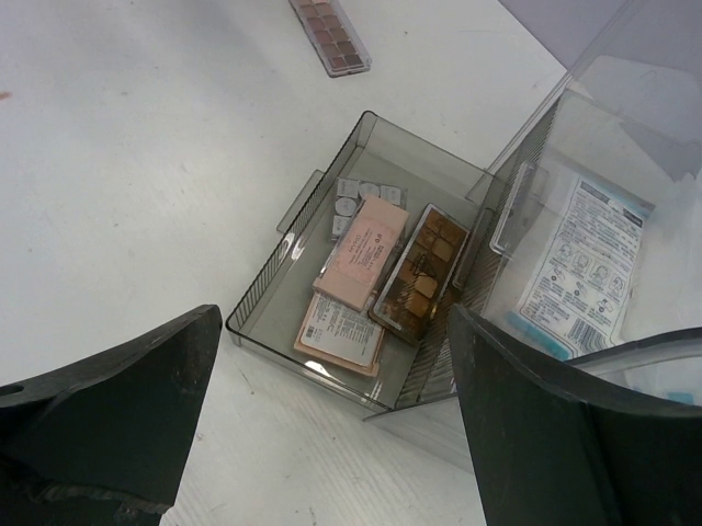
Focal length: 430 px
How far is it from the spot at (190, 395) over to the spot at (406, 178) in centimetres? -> It comes to 35 centimetres.
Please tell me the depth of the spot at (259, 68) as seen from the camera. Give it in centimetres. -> That's 46 centimetres.
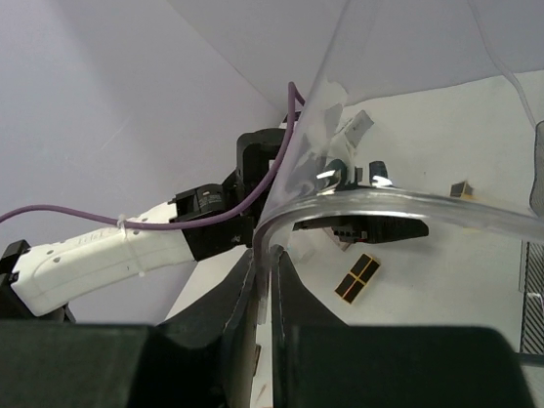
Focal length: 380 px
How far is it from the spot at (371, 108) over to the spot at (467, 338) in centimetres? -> It comes to 80 centimetres.
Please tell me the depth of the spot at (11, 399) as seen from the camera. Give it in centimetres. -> That's 3 centimetres.
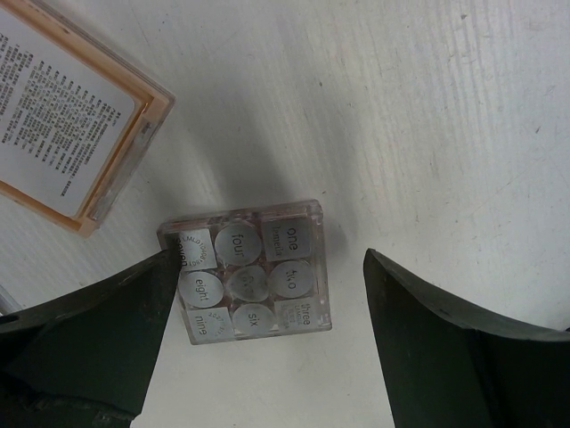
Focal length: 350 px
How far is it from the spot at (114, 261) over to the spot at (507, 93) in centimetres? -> It comes to 18 centimetres.
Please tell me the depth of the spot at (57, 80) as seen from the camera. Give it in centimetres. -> That's 12 centimetres.
